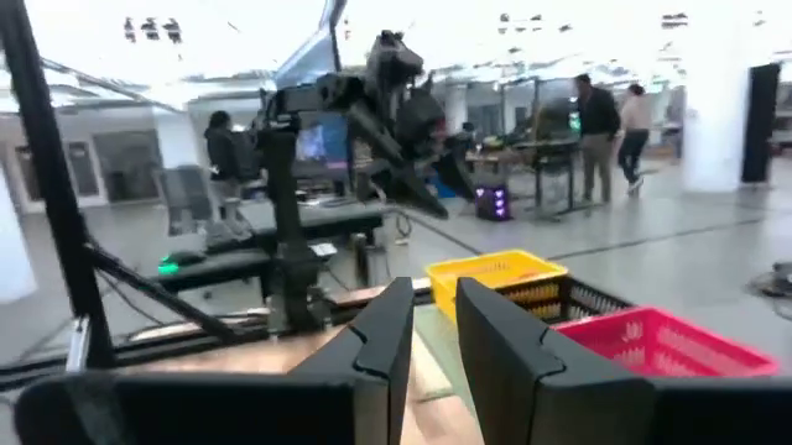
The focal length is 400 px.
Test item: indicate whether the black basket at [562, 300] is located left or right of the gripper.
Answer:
Right
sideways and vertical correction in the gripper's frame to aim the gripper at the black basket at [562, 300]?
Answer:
7.3 inches right, then 7.8 inches down
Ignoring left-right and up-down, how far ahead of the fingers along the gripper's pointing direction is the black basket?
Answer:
Roughly 12.8 inches
